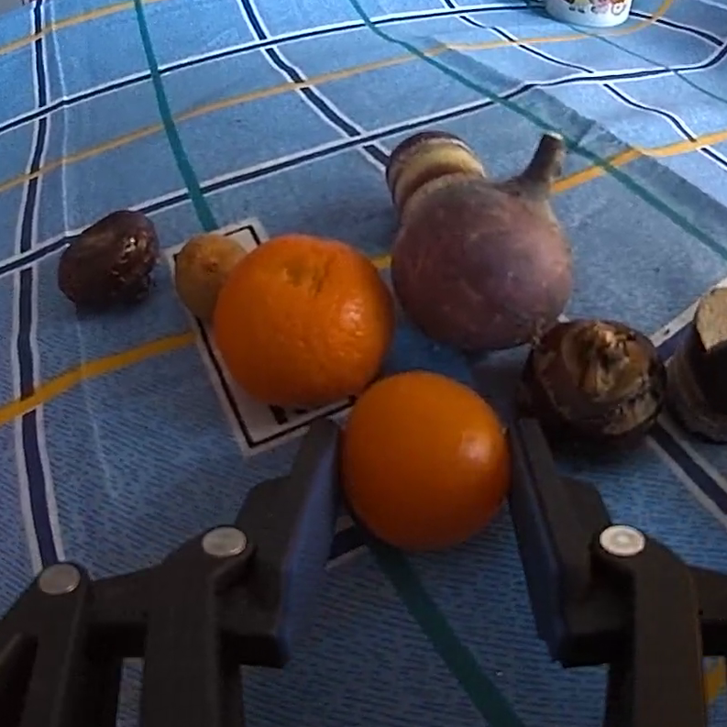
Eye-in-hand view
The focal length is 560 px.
Measured in 3D, the distance from the orange located at column 425, row 451 to the dark wrinkled fruit located at column 109, row 260 is 11.9 cm.
In camera coordinates, the orange located at column 425, row 451 has a depth of 10.3 cm.
The width of the orange located at column 425, row 451 is 3.4 cm.
In camera coordinates, the dark wrinkled fruit located at column 109, row 260 has a depth of 15.6 cm.
